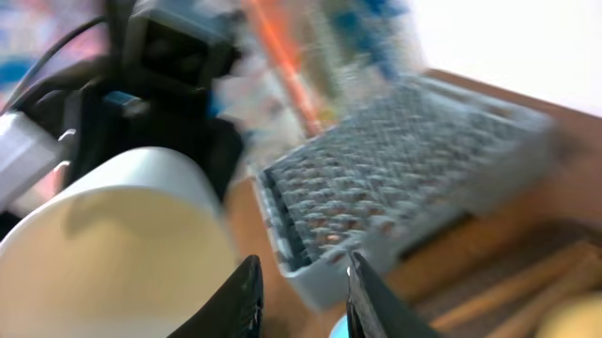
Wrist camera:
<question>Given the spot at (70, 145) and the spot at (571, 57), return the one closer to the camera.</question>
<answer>the spot at (70, 145)</answer>
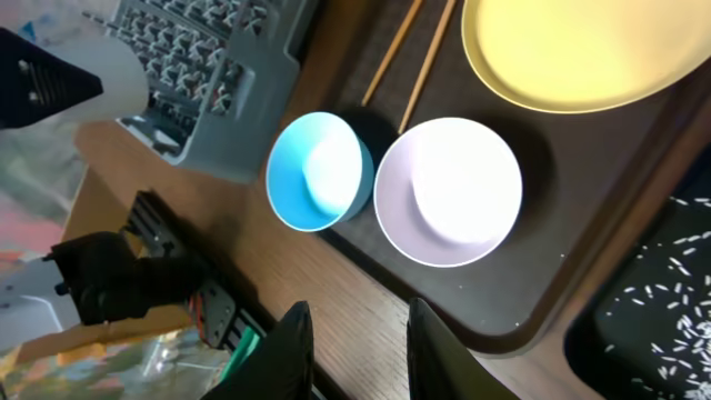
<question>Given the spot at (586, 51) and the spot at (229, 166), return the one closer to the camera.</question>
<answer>the spot at (586, 51)</answer>
